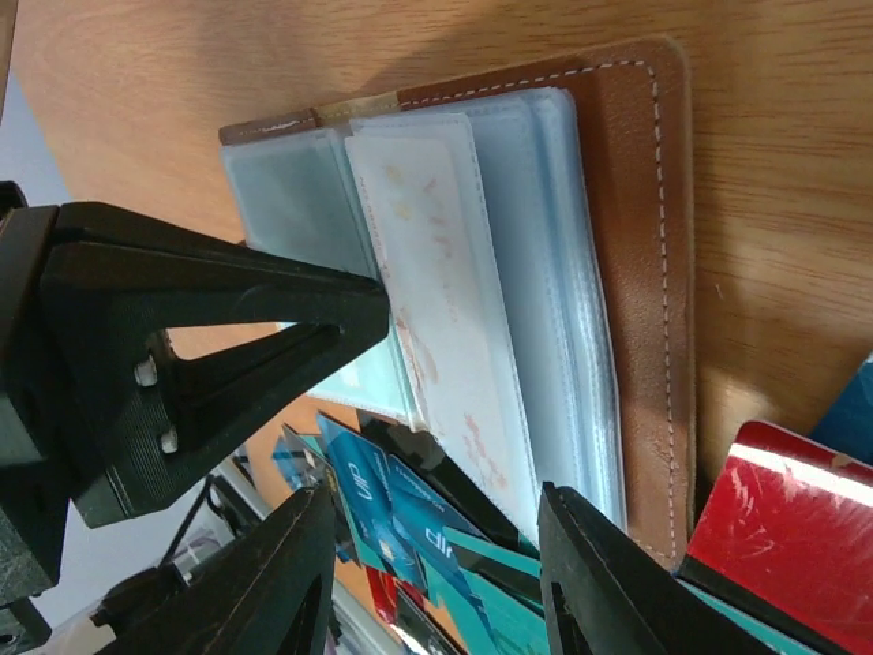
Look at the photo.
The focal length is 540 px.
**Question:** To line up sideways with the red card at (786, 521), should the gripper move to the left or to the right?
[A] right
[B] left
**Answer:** A

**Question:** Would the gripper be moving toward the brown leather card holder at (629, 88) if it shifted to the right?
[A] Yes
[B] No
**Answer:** A

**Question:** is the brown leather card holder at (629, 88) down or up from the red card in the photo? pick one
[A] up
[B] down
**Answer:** A

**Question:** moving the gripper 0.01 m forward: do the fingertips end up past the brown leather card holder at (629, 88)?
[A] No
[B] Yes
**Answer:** A

